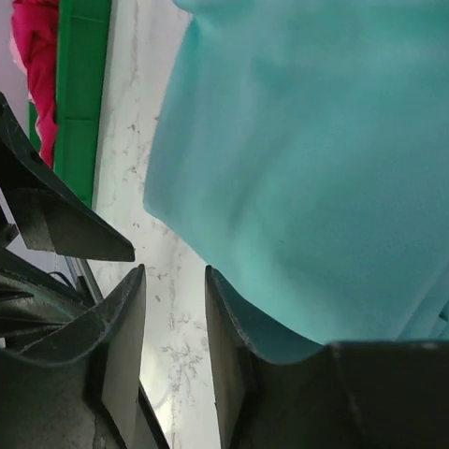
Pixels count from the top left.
**Is the teal cloth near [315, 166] left or right of the gripper, and by how much?**
59mm to the right.

**Is the green plastic tray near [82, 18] left or right of the gripper, and by how much?**
108mm to the left.

**How far forward is the teal cloth, measured from the fingertips along where the gripper points?**
36mm.

**How far ahead of the fingertips is the green plastic tray, measured along the gripper's pointing direction?**
378mm.

